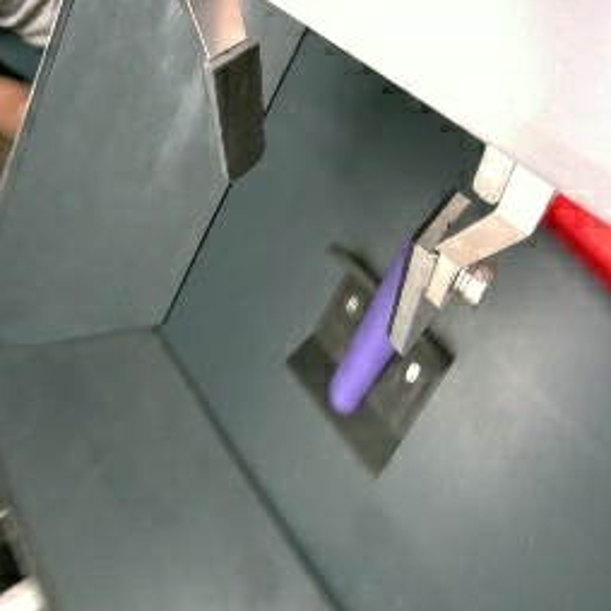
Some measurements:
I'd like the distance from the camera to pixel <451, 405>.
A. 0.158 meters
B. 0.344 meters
B
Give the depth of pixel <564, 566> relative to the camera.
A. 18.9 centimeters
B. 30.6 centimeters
B
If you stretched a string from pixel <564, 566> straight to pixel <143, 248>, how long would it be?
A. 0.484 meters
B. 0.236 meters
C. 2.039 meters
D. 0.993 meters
A
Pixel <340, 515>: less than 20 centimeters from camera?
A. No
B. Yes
A
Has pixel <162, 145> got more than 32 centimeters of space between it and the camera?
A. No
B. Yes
B
